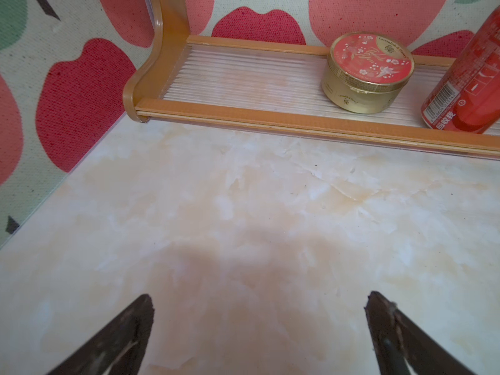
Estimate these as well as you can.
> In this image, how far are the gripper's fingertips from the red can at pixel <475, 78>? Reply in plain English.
Straight-line range from the fingertips to the red can at pixel <475, 78>: 260 mm.
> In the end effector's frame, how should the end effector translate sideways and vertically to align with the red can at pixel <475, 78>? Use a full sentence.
The in-plane displacement from the gripper axis to the red can at pixel <475, 78> amounts to 198 mm right and 82 mm up.
